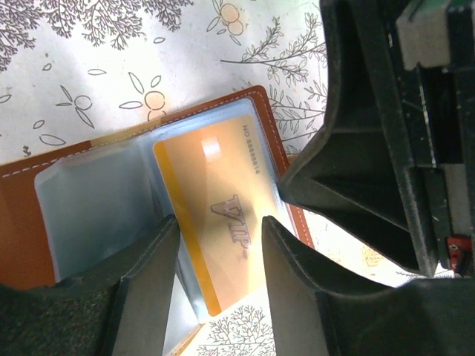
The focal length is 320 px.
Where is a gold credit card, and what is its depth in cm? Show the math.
Location: (212, 163)
Opposite edges: (202, 128), (256, 288)
Size in pixels = √((256 - 202)² + (288 - 128)²) = 169 px
True size ≈ 8.2 cm
Depth = focal length · true size / size in pixels = 320 · 8.2 / 169 = 15.5 cm
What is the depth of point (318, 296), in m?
0.061
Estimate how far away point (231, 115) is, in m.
0.153
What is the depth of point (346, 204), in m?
0.135
